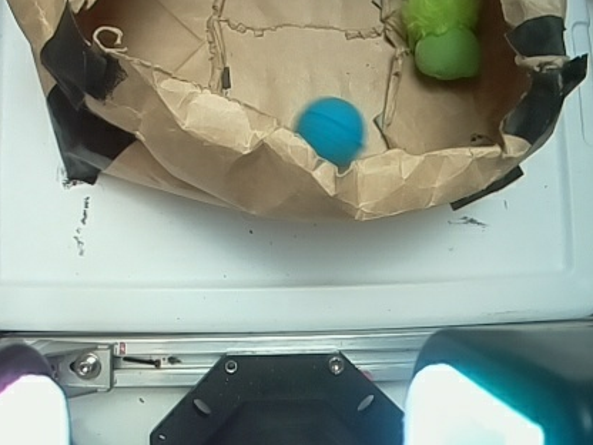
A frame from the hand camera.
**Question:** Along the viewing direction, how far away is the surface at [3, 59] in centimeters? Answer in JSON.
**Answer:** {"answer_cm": 26.8}

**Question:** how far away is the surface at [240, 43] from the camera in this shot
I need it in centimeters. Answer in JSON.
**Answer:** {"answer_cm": 29.3}

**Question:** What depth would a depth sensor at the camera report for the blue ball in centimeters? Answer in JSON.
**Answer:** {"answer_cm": 28.6}

